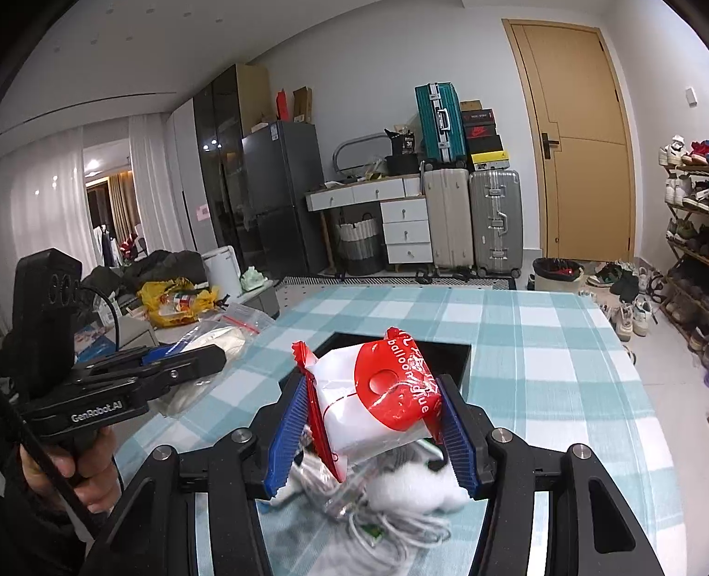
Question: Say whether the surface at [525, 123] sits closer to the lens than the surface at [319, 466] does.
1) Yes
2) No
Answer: 2)

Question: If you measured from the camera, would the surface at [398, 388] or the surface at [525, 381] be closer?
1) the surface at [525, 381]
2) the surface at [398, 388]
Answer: 2)

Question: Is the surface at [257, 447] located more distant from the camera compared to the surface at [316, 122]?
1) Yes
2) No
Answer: 2)

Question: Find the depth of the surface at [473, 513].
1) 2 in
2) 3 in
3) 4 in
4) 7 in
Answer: 4)

